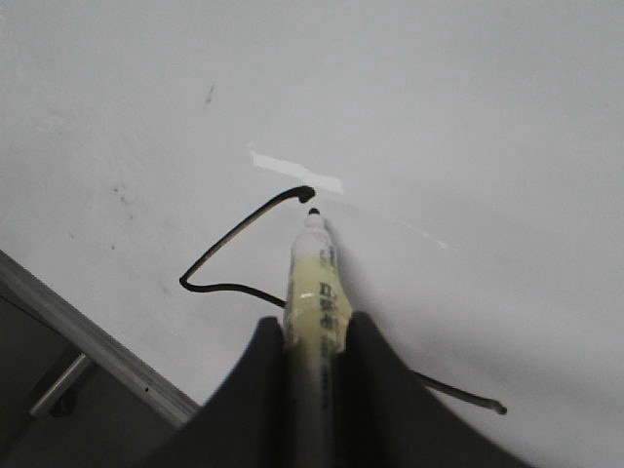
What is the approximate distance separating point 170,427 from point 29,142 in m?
0.201

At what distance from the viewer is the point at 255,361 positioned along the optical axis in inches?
3.55

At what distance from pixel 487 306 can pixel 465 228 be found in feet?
0.091

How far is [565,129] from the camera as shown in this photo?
0.491ft

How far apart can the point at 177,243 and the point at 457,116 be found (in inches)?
5.92

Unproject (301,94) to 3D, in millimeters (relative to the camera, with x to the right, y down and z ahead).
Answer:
(-6, -54, 200)

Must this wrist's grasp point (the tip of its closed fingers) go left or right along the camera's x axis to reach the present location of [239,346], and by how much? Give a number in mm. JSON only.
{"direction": "left", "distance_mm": 37}

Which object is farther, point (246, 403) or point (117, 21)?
point (117, 21)

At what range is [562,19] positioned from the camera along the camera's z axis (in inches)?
5.83

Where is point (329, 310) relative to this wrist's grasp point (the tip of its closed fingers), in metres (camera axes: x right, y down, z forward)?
(0.003, -0.010, 0.002)

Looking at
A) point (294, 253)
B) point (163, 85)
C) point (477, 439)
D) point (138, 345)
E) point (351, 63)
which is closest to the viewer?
point (477, 439)

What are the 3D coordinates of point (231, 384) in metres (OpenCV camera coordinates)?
(-0.015, 0.028, 0.083)

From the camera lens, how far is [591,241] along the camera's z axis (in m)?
0.148

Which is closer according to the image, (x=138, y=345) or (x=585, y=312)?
(x=585, y=312)

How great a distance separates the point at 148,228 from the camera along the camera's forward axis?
0.255 m

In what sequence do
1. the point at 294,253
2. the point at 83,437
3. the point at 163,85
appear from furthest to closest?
the point at 83,437, the point at 163,85, the point at 294,253

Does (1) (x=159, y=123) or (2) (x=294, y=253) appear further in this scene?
(1) (x=159, y=123)

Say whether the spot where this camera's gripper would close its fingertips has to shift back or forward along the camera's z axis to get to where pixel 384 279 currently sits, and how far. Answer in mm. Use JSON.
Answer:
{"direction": "forward", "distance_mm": 68}

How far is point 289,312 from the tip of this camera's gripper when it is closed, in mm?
13

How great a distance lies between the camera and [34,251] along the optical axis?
12.47 inches

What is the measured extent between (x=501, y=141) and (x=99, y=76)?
0.219 meters

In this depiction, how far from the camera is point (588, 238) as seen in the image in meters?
0.149

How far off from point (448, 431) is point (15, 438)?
1466 mm

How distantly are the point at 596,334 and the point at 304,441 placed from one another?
107 millimetres

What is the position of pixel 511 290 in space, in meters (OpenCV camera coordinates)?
(0.066, 0.022, 0.161)

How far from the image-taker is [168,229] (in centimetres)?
24.8

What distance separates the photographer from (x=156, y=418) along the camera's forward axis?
0.258 m
